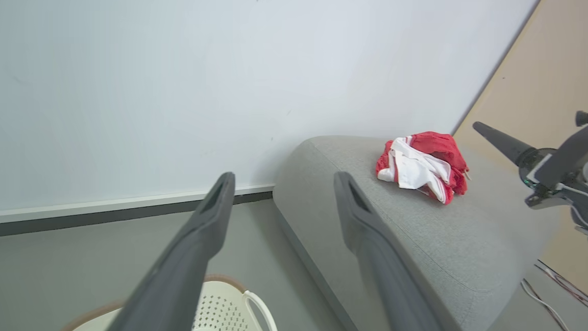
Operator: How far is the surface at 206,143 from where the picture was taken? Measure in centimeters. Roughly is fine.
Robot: 69
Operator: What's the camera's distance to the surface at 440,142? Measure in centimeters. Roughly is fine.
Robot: 59
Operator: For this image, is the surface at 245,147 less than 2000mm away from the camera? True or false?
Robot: True
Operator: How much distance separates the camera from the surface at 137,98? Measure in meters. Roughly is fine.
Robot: 0.53
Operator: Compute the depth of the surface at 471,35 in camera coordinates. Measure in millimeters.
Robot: 1074
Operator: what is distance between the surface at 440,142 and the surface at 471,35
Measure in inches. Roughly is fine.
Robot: 32
